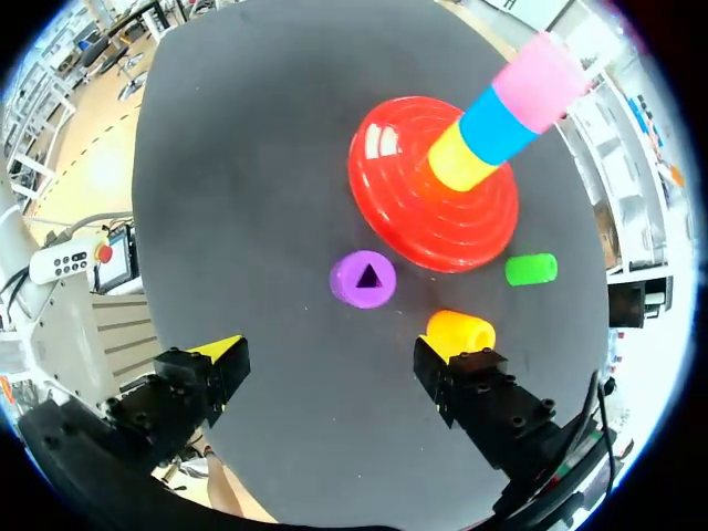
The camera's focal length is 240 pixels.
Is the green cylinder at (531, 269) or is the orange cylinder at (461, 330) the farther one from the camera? green cylinder
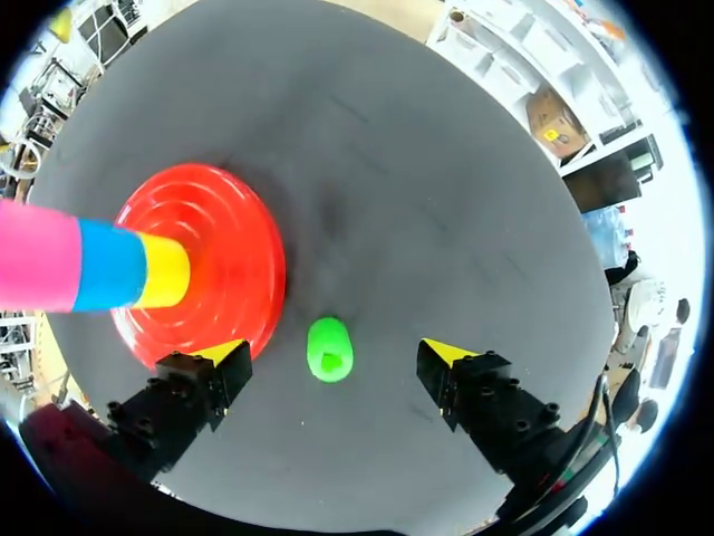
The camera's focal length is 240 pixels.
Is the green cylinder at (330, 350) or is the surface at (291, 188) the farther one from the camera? surface at (291, 188)
